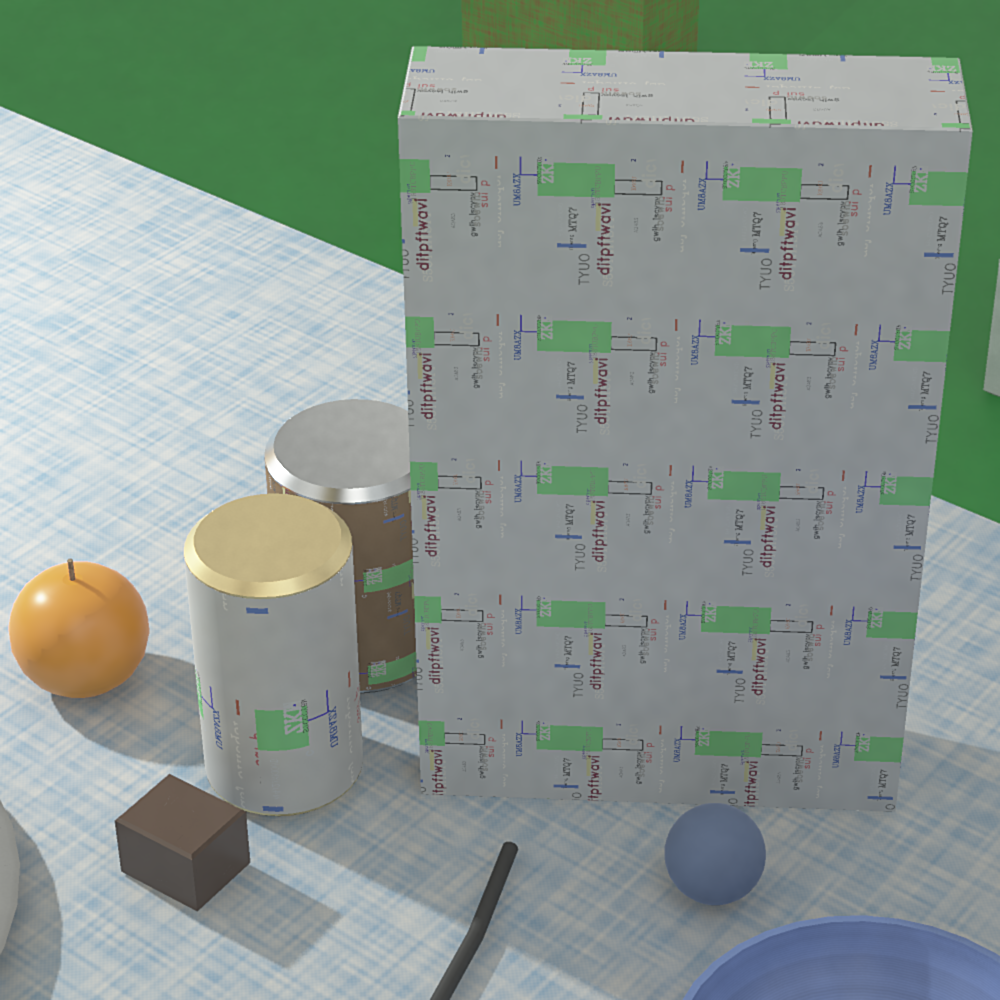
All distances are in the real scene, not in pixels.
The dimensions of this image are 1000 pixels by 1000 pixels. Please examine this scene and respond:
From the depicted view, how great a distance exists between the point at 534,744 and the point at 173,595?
0.216m

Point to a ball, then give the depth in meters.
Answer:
(715,854), 0.994 meters

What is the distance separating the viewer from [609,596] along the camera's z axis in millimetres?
1003

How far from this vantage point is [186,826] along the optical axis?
1.013 meters

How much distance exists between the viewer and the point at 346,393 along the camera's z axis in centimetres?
131.3

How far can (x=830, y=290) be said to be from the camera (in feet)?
3.003

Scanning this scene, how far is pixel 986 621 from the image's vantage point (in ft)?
3.809

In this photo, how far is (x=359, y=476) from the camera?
1.066 metres

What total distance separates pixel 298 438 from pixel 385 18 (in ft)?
6.762

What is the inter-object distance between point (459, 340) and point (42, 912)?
287mm

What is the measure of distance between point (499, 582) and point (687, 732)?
105 millimetres

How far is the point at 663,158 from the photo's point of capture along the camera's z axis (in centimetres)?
88.8

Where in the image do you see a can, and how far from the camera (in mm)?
(275, 653), 1005 mm

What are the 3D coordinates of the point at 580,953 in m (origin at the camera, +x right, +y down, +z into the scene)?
(0.031, 0.175, 0.998)

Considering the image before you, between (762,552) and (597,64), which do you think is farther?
(762,552)

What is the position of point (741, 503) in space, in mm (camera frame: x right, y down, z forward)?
(91, 1, 973)

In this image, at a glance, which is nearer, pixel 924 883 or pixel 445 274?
pixel 445 274

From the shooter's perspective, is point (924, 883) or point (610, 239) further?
point (924, 883)

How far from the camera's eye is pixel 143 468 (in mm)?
1262
